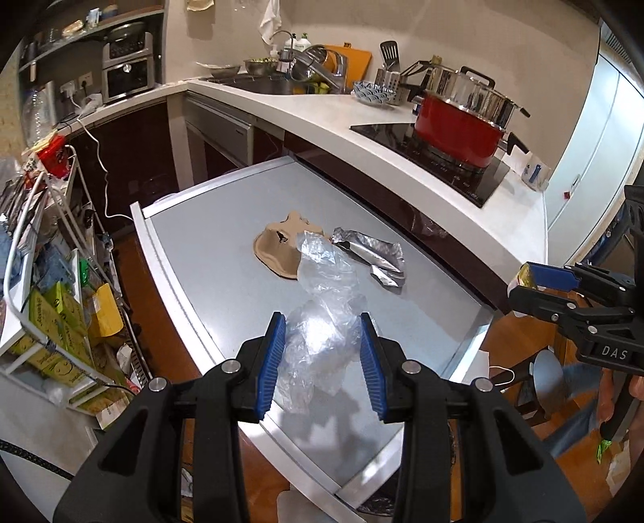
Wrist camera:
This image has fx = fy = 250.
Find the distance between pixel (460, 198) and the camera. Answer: The camera is 32.8 cm from pixel (460, 198).
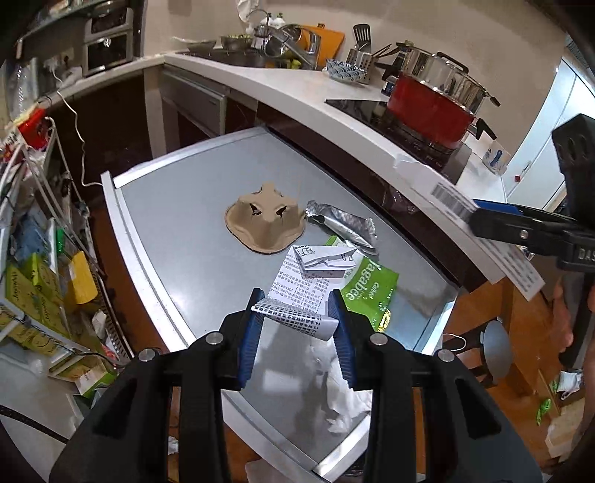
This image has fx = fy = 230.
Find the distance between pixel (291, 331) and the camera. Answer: The camera is 24.3 cm from pixel (291, 331).
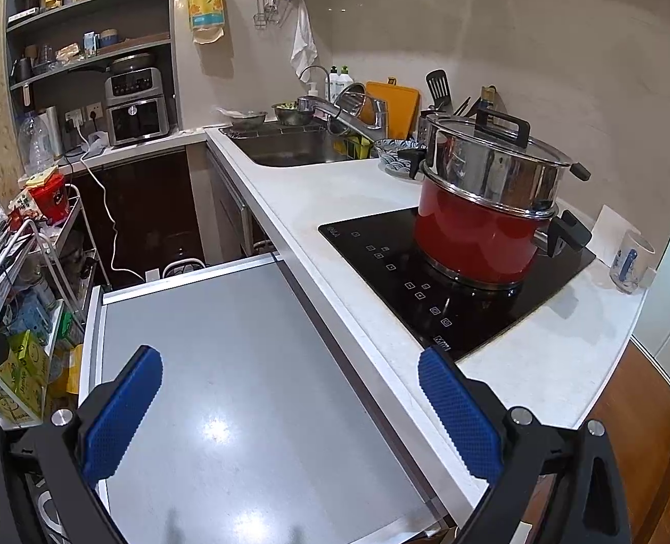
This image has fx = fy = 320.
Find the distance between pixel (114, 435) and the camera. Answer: The camera is 6.3 cm from pixel (114, 435).
